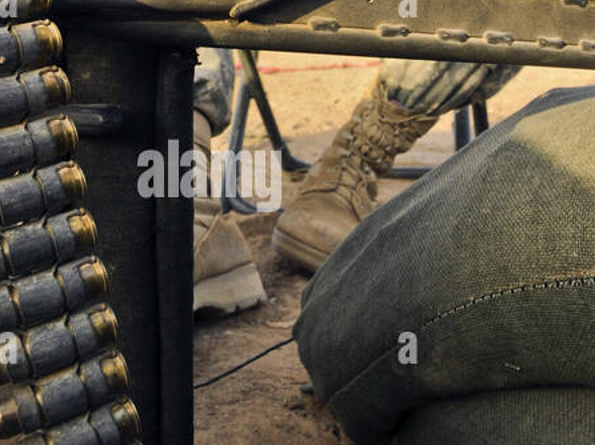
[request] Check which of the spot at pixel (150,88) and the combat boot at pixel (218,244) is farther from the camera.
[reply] The combat boot at pixel (218,244).
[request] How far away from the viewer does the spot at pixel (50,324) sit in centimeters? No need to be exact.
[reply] ~82 cm.
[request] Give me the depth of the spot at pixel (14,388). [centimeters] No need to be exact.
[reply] ~82 cm.
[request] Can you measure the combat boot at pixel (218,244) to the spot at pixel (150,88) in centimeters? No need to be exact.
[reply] ~84 cm.
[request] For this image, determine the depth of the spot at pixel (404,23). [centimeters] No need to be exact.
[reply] ~100 cm.
